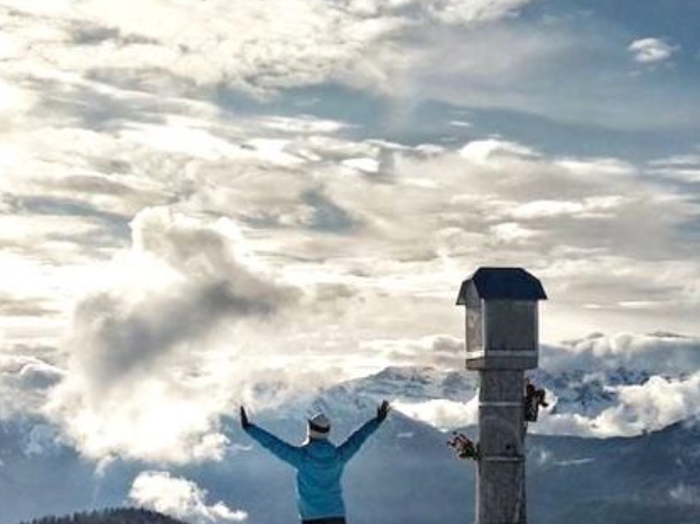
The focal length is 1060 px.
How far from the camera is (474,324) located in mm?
13713

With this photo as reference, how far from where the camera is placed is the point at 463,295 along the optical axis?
14.0 m

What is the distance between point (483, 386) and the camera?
13654 millimetres

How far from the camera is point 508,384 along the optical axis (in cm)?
1324

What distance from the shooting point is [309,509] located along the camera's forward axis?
13.7 m
